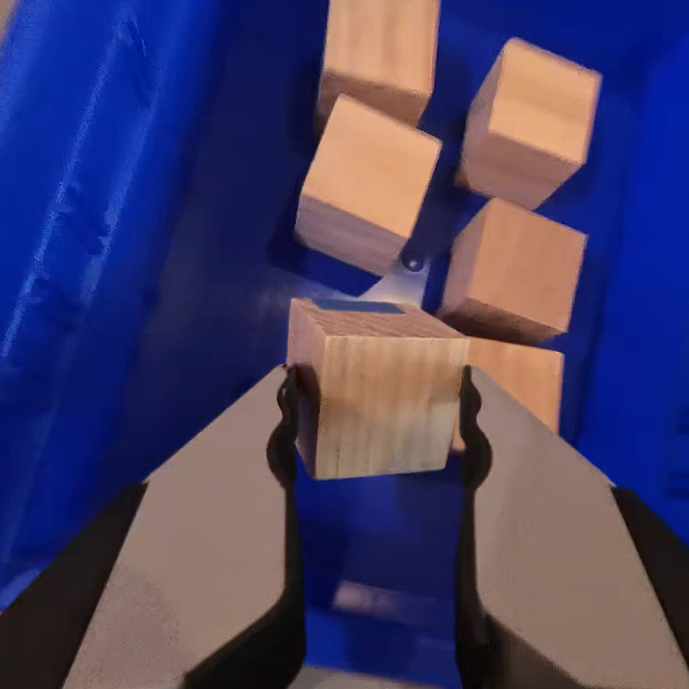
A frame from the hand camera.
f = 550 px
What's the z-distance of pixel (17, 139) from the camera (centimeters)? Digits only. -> 12
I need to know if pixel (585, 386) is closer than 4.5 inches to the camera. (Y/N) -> N.
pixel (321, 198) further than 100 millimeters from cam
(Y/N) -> Y.
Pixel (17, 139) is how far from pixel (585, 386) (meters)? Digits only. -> 0.21
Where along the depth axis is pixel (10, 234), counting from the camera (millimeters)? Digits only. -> 125
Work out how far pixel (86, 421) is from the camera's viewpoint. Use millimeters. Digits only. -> 174
